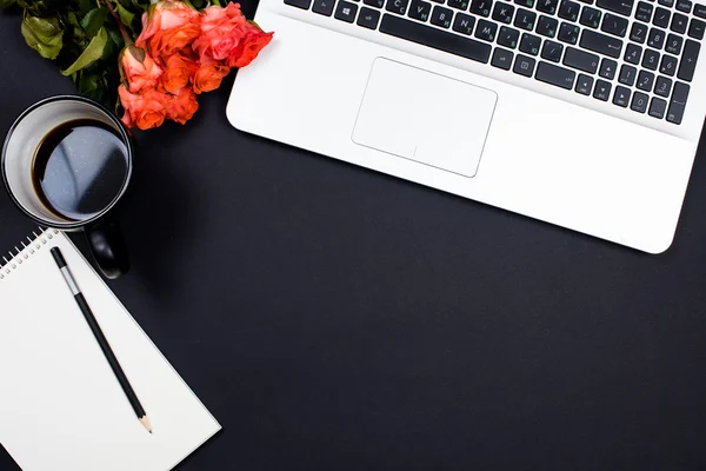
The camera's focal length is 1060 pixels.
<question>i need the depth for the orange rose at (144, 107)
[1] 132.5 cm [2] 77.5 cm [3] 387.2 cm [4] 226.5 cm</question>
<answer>[2]</answer>
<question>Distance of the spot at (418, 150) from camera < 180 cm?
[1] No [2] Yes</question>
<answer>[2]</answer>
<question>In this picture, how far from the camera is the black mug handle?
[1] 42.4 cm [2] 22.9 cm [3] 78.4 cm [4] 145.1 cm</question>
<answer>[3]</answer>
